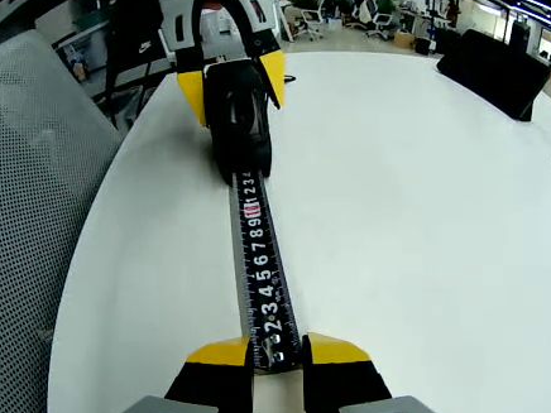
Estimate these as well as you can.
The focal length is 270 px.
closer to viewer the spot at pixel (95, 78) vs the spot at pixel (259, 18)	spot at pixel (259, 18)
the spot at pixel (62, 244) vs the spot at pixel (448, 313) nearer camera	spot at pixel (448, 313)
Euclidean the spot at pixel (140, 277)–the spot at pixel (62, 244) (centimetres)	10.9
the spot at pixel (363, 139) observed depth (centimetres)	25.2
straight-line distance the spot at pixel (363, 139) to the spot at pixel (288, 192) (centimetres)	10.7
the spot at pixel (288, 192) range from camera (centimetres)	20.3
